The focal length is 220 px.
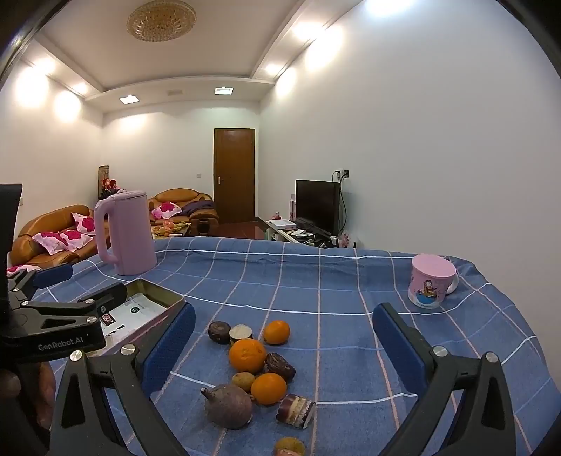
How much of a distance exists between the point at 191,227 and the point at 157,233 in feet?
2.873

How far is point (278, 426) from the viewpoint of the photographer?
158mm

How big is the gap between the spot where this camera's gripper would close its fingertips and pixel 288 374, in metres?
0.141

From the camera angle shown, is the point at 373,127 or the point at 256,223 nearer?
the point at 373,127

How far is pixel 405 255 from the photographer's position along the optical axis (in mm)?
471

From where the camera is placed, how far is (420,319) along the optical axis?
320 millimetres

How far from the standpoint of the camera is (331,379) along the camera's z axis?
0.220m

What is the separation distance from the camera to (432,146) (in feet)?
2.893

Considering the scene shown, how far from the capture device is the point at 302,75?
6.924ft

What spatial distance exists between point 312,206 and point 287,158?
47.82 inches

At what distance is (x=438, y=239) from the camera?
943 millimetres

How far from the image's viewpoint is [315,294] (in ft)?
1.394

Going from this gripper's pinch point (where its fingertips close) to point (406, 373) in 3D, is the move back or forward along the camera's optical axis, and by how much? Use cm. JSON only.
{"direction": "back", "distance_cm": 6.5}

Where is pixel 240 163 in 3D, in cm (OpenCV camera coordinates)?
(-90.4, -161.9, 424.6)

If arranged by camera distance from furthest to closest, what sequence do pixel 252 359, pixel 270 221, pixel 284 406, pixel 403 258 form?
1. pixel 270 221
2. pixel 403 258
3. pixel 252 359
4. pixel 284 406

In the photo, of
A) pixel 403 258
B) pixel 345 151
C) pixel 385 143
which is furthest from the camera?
pixel 345 151

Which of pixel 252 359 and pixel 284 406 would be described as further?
pixel 252 359

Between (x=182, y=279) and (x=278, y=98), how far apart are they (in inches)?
137.38

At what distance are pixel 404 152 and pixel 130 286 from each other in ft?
4.691

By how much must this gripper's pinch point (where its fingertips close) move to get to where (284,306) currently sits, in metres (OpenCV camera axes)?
(0.001, 0.083, 0.254)

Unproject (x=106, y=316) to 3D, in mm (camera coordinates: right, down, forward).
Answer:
(-329, 140, 281)

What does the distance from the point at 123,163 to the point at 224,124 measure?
2.276m

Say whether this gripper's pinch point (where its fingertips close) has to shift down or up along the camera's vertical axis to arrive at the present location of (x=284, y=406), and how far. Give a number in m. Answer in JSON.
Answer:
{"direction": "down", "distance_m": 0.120}

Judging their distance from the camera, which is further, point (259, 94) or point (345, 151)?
point (259, 94)

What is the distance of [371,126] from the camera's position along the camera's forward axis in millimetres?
1303

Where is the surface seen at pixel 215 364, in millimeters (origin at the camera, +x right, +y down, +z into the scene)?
(-89, 161, 240)

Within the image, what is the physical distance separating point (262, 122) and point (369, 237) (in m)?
3.524
